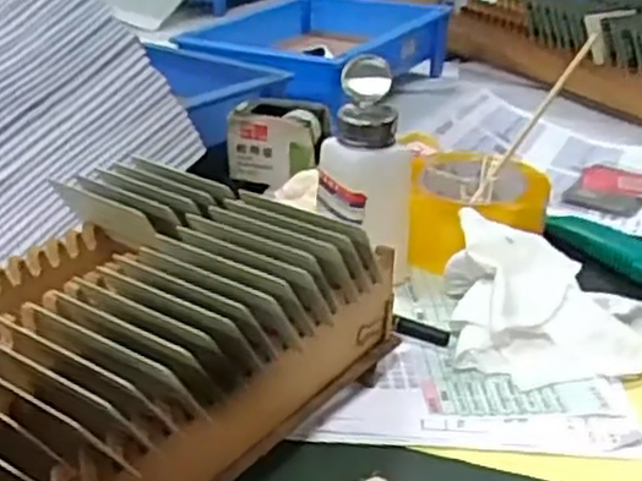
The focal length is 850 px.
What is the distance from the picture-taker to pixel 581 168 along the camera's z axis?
2.602 feet

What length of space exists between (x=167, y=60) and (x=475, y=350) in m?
0.480

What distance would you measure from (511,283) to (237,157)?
27.0 cm

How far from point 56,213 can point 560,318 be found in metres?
0.322

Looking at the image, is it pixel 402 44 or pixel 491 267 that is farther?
pixel 402 44

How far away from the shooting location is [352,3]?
3.376 ft

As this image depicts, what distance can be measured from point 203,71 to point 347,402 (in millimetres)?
452

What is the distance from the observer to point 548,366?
0.513 m

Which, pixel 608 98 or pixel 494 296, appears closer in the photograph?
pixel 494 296

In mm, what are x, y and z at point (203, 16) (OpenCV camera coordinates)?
(-182, -346, 1305)

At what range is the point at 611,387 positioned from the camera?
49.8 centimetres

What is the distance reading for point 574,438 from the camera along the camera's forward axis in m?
0.462

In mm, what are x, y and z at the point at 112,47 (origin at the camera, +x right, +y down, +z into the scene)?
(-150, -139, 601)

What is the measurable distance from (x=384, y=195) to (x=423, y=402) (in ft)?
1.059

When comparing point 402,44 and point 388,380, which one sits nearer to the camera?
point 388,380

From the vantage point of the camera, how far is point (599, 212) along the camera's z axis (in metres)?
0.711

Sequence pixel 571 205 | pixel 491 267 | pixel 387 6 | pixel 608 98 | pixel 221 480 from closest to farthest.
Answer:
1. pixel 221 480
2. pixel 491 267
3. pixel 571 205
4. pixel 608 98
5. pixel 387 6

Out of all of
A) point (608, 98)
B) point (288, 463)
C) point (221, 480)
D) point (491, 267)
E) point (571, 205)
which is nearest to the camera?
point (221, 480)

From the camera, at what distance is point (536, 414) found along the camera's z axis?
476 millimetres

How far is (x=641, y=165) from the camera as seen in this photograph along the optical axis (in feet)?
2.627

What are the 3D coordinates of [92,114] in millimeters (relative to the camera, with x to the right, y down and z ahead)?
(-163, -90, 593)

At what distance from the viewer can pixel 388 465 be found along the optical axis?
44.5cm

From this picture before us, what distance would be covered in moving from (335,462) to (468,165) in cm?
29.5
